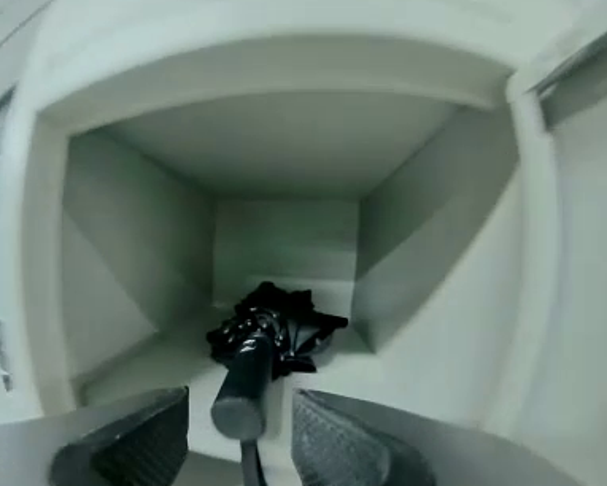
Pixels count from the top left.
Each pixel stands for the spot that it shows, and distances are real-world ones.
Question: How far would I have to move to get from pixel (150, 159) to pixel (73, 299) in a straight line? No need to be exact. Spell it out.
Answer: nineteen centimetres

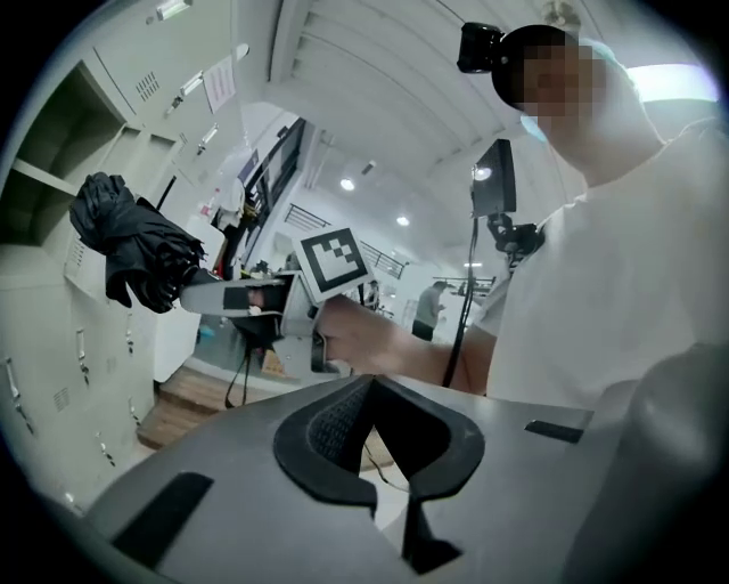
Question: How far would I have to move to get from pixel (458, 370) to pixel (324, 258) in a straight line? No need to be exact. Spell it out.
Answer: twenty-three centimetres

